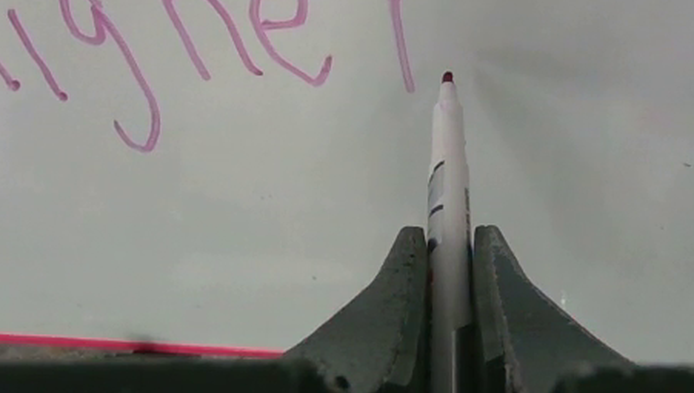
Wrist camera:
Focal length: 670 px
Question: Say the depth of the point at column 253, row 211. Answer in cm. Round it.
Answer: 26

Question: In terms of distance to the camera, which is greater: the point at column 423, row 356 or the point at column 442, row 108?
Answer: point at column 442, row 108

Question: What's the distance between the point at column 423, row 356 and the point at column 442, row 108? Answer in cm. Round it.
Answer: 9

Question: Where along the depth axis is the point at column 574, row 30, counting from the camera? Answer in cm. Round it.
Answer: 18

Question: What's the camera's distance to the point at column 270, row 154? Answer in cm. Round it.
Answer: 24

